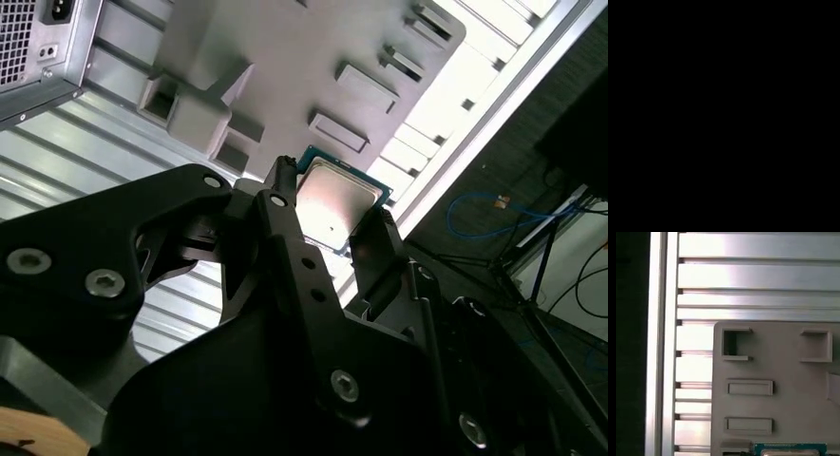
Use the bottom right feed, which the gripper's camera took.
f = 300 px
camera depth of the spot at pixel 656,436	39 centimeters
camera depth of the grey holder plate at 788,368	36 centimeters
camera depth of the spot at pixel 704,259	39 centimeters
camera depth of the spot at pixel 676,326	39 centimeters
